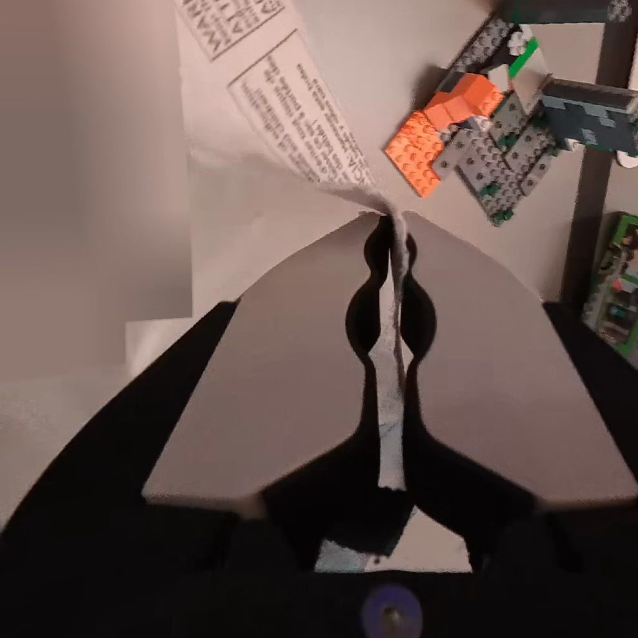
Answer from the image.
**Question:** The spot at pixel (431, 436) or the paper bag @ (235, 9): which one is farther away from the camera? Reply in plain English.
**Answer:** The paper bag @ (235, 9) is deeper.

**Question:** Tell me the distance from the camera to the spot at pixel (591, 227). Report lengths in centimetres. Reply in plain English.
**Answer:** The depth is 44.3cm.

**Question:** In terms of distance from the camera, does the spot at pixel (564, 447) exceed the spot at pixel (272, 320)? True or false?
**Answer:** False

